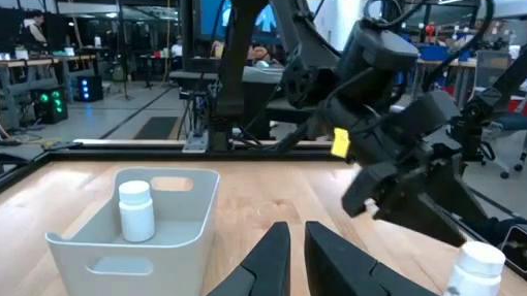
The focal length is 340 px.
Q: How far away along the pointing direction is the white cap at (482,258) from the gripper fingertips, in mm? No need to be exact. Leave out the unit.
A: 147
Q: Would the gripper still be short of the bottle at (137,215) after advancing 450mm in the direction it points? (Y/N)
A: N
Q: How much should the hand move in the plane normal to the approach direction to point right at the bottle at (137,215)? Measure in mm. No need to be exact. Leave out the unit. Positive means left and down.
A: 171, 140
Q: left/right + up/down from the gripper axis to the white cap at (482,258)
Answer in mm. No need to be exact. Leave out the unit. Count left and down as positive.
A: -177, 110
